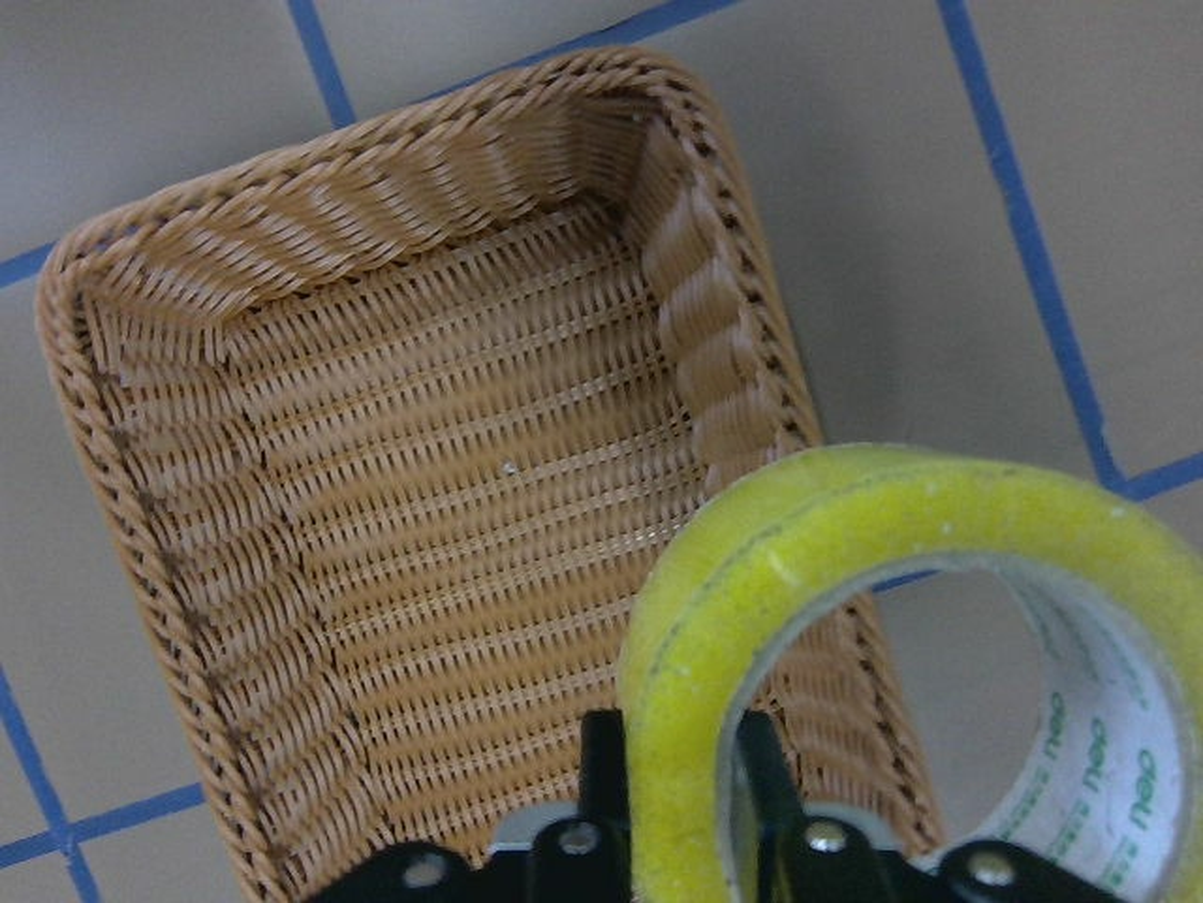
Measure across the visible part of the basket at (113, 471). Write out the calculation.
Real span ~ 22.9 cm
Opposite edges: (136, 586), (794, 355)
Span in pixels = sqrt((794 - 136)**2 + (586 - 355)**2) = 697 px
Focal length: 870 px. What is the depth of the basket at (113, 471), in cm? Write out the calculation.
Depth = focal length * real span / span in pixels = 870 * 22.9 / 697 = 28.6 cm
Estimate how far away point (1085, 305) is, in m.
0.334
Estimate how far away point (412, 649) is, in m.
0.356
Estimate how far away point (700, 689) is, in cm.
14.1
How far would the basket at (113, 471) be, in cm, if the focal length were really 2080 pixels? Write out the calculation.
Depth = focal length * real span / span in pixels = 2080 * 22.9 / 697 = 68.3 cm
